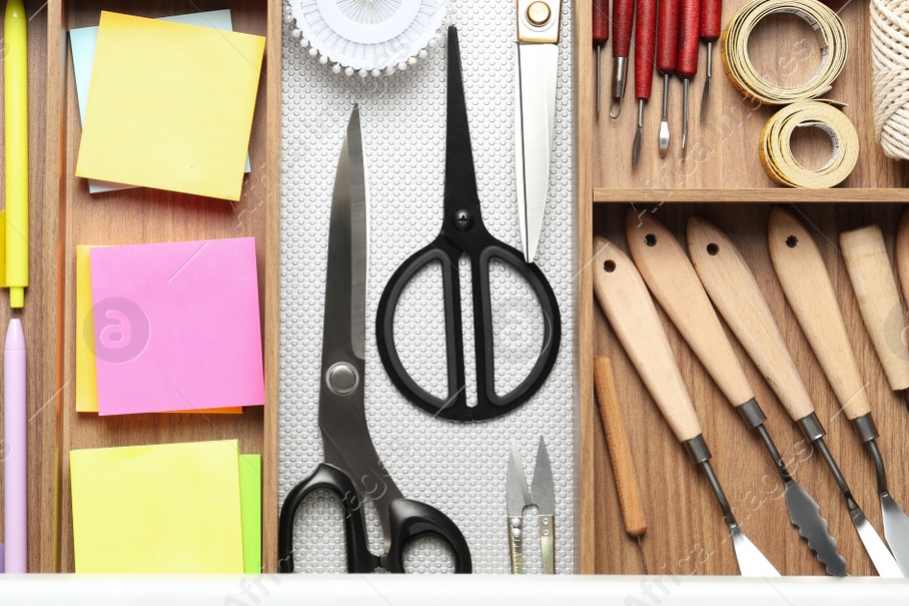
How far does the black handled scissors at x=349, y=402 lie from the point of view of this shot, in centimetres? Digits only.
=> 54.6
dist the black handled scissors at x=349, y=402 to the spot at x=370, y=201, in centimetres? Digits only.
=> 9.1
How far off is the spot at x=809, y=464 from whoever took this picture, in centimetres? Digits only.
=> 54.5
how far apart the spot at x=809, y=464 and the spot at x=729, y=241
Answer in centimetres. Digits only.
=> 10.6
Work out how far the spot at x=80, y=51 is from the camera's viewpoint. Answer in centimetres. Digits only.
=> 55.3
